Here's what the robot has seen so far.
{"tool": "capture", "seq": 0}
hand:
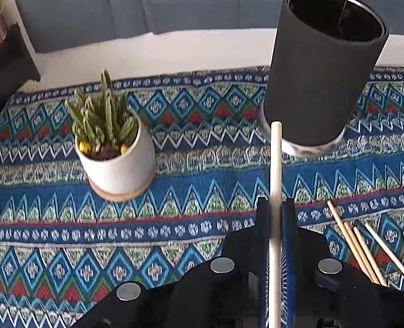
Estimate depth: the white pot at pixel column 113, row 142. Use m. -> roughly 0.275 meters
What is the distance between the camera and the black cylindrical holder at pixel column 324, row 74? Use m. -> roughly 0.240 meters
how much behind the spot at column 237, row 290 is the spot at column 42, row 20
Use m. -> roughly 0.346 meters
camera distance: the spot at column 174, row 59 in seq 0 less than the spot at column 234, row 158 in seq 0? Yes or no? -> no
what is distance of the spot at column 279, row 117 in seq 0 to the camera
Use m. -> roughly 0.321 meters
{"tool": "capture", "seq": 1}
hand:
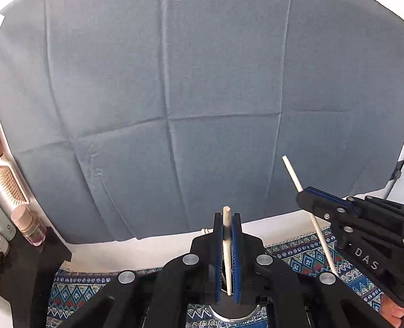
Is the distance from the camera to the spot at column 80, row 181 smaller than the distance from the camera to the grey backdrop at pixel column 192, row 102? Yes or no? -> no
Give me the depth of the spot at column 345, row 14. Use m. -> roughly 0.247 meters
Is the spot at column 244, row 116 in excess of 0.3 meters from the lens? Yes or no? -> yes
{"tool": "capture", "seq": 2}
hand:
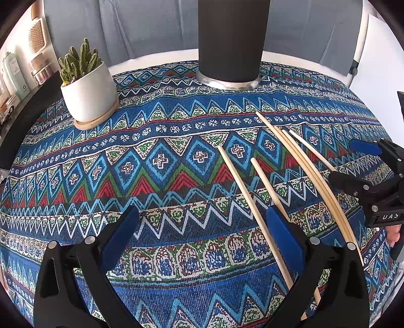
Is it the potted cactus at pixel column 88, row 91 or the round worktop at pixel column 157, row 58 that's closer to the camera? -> the potted cactus
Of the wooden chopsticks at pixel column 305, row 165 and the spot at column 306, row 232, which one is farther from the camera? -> the wooden chopsticks at pixel column 305, row 165
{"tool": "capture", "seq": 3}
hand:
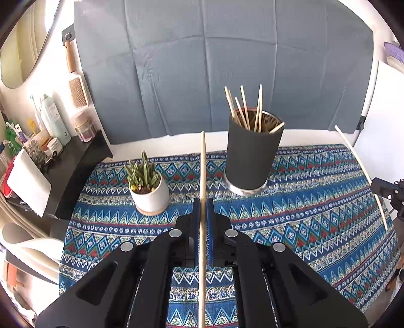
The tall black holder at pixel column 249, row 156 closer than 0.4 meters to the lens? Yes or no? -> yes
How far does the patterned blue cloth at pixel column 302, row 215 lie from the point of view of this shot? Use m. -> roughly 0.289 meters
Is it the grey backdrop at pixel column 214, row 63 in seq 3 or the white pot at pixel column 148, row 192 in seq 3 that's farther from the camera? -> the grey backdrop
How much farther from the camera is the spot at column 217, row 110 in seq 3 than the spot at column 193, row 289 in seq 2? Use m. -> 0.378 meters
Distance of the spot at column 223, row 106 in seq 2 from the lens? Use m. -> roughly 0.191 meters
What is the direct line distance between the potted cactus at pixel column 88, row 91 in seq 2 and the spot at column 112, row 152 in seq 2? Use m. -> roughly 0.087 meters
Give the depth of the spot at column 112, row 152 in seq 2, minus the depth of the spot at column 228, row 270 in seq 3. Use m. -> -0.079 meters
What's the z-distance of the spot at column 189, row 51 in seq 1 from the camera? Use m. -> roughly 0.283 meters
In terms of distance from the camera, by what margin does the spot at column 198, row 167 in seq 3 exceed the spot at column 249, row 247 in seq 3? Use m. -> roughly 0.343 meters
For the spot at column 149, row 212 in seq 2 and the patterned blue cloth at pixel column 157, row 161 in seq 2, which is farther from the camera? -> the patterned blue cloth at pixel column 157, row 161 in seq 2
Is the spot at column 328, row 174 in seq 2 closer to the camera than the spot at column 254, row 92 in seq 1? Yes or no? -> yes
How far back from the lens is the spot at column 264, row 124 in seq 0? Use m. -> roughly 0.360 meters
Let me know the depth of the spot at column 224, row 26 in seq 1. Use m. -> roughly 0.266 meters
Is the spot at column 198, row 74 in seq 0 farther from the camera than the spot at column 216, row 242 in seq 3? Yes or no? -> yes
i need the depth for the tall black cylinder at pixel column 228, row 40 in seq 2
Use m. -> roughly 0.157 meters
